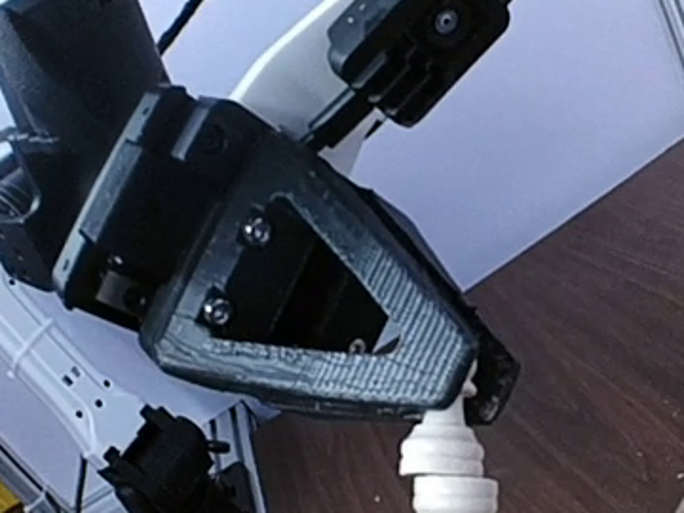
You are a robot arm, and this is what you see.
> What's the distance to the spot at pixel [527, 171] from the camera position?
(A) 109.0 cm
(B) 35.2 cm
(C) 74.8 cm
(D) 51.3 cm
(C)
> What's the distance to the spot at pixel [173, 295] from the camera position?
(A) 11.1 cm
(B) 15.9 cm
(B)
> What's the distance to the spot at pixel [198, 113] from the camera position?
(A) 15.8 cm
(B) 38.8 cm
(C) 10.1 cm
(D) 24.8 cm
(A)
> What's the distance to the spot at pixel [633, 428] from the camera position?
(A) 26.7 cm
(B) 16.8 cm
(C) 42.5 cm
(C)
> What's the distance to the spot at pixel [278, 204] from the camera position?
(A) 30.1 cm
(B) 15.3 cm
(B)
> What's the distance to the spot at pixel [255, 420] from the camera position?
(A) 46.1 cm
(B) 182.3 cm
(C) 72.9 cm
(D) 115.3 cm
(C)
